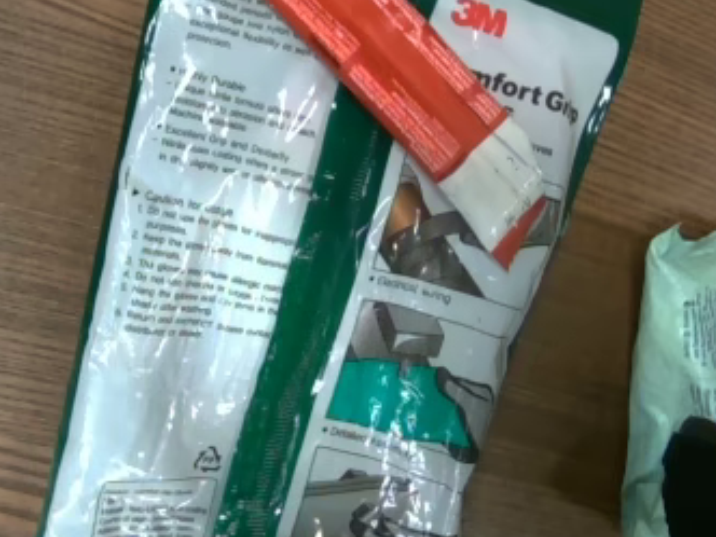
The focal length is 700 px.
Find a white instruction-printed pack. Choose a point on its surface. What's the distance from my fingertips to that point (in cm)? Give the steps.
Where the fingertips would meet: pixel (294, 464), depth: about 9.5 cm
White instruction-printed pack: pixel (307, 311), depth: about 20.0 cm
Forward = object depth - fingertip depth = 20.0 - 9.5 = 10.5 cm
Right of the fingertips: about 0.3 cm
Down from the fingertips: about -0.7 cm
Total distance = sqrt(forward^2 + right^2 + down^2) = sqrt(10.5^2 + 0.3^2 + (-0.7)^2) = 10.5 cm
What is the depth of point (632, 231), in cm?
22.8
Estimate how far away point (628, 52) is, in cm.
20.9
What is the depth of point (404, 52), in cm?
18.0
